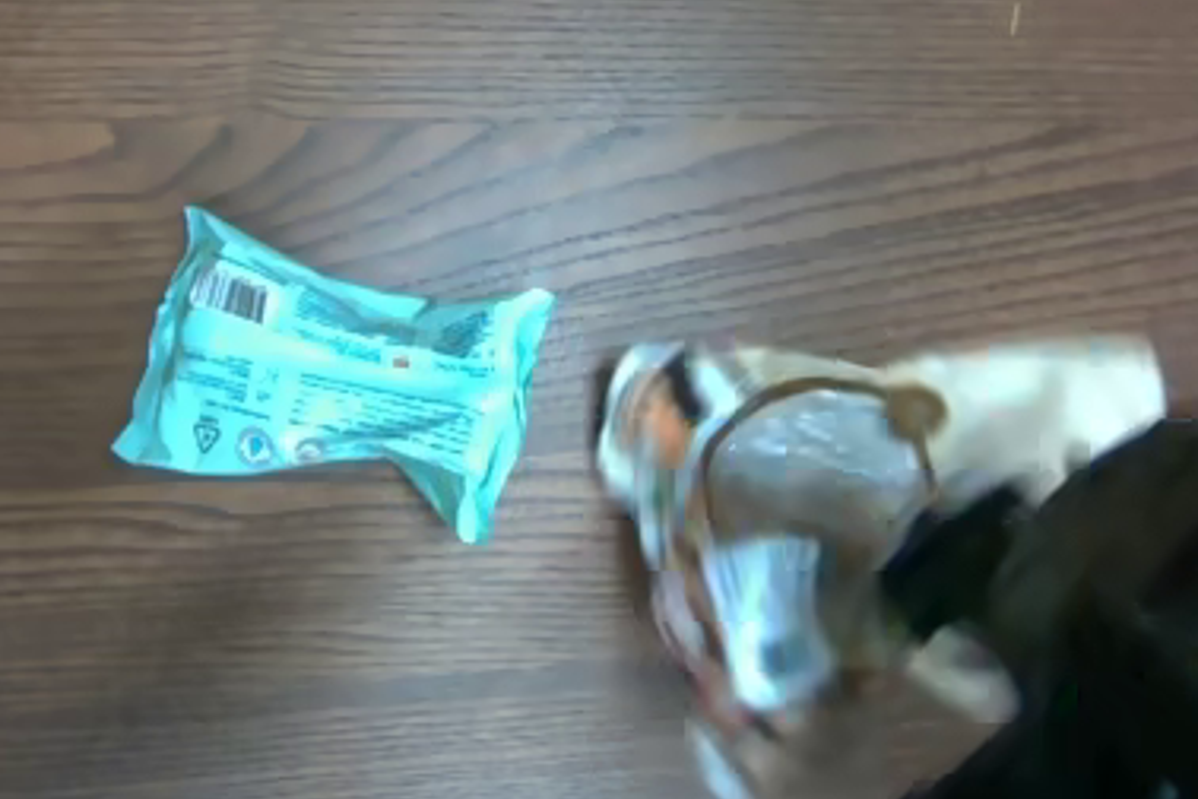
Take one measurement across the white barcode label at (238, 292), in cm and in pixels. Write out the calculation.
Real size ≈ 2.5 cm
Edges: (199, 280), (275, 303)
Size in pixels = √((275 - 199)² + (303 - 280)²) = 79 px
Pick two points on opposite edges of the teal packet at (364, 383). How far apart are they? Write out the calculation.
Real size ≈ 11.9 cm
Edges: (154, 333), (524, 421)
Size in pixels = √((524 - 154)² + (421 - 333)²) = 380 px
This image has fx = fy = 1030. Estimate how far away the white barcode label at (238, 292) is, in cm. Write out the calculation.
Depth = focal length · real size / size in pixels = 1030 · 2.5 / 79 = 32.6 cm
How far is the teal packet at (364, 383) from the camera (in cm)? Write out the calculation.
Depth = focal length · real size / size in pixels = 1030 · 11.9 / 380 = 32.3 cm
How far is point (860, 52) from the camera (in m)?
0.40
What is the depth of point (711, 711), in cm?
36.7
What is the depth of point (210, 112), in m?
0.36
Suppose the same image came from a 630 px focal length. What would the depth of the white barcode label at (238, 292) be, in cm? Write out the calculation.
Depth = focal length · real size / size in pixels = 630 · 2.5 / 79 = 19.9 cm
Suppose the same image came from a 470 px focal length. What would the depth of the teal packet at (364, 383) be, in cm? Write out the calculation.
Depth = focal length · real size / size in pixels = 470 · 11.9 / 380 = 14.7 cm
